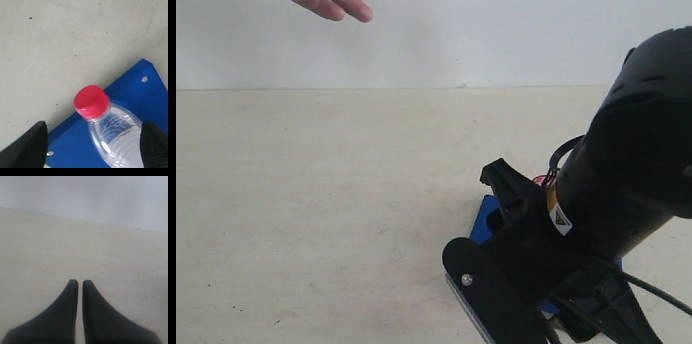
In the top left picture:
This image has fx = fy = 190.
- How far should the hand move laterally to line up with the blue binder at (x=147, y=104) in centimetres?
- Right by 7.1 centimetres.
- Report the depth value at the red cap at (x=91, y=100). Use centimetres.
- 17.7 centimetres.
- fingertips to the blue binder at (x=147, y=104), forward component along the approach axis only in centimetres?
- 13.0 centimetres.
